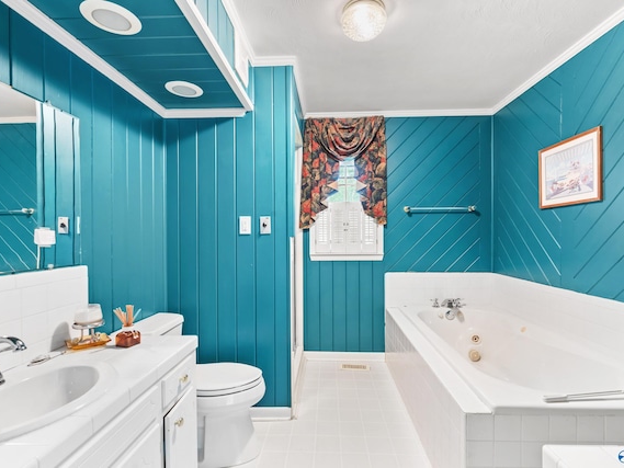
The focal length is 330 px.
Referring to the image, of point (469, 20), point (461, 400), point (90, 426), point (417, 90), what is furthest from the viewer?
point (417, 90)

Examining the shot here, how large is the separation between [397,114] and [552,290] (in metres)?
1.96

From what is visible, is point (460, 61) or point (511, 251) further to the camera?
point (511, 251)

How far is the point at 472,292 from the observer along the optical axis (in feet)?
10.2

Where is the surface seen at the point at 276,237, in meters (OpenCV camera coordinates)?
(-0.23, 0.02, 2.18)

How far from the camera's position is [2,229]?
1.17 m

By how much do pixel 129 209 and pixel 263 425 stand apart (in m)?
1.56

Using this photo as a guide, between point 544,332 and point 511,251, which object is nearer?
point 544,332

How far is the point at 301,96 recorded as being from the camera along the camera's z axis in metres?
2.78

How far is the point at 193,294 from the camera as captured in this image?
88.5 inches

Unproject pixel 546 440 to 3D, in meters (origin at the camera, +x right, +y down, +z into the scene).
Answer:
(0.91, 0.80, 1.28)

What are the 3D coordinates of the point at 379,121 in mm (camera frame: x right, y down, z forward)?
(639, -1058, 3119)

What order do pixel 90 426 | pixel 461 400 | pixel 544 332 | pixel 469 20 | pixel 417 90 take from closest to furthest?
pixel 90 426 < pixel 461 400 < pixel 469 20 < pixel 544 332 < pixel 417 90

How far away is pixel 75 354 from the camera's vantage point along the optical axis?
1292 millimetres

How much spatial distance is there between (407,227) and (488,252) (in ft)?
2.61

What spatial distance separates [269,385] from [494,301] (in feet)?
7.23

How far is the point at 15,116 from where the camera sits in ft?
4.01

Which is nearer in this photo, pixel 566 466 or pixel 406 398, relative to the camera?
pixel 566 466

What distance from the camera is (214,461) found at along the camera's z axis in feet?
5.75

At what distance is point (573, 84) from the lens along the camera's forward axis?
2.10 m

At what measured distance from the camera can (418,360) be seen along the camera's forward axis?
78.1 inches

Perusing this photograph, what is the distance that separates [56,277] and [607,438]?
2265 mm

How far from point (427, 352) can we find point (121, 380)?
158 cm
